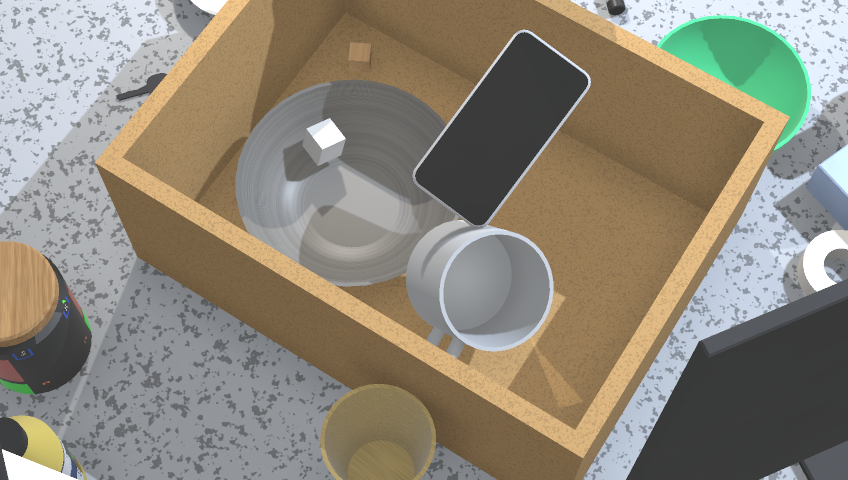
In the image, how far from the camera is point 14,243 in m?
1.051

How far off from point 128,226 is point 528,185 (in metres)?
0.330

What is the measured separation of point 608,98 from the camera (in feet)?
3.717

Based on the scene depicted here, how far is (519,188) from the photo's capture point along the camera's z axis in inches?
47.22

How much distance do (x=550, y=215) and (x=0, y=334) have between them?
0.448 m

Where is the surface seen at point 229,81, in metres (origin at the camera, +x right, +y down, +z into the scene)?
(-0.152, -0.124, 1.121)

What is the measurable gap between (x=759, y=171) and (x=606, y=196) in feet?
0.559

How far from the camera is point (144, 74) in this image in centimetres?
124.5

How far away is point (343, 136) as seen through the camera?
3.855 ft

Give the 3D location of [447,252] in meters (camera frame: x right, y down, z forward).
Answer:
(0.017, 0.009, 1.049)

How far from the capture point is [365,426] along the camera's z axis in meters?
1.082

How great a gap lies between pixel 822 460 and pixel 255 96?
0.535 metres

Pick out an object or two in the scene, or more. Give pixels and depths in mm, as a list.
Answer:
- mug (479,286): 1129 mm
- phone (501,128): 1055 mm

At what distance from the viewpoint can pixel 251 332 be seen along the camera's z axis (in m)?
1.150

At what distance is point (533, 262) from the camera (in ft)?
3.554

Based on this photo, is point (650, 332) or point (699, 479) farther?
point (650, 332)

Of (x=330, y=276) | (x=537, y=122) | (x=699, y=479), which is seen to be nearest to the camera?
(x=699, y=479)

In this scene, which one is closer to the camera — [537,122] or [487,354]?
[537,122]
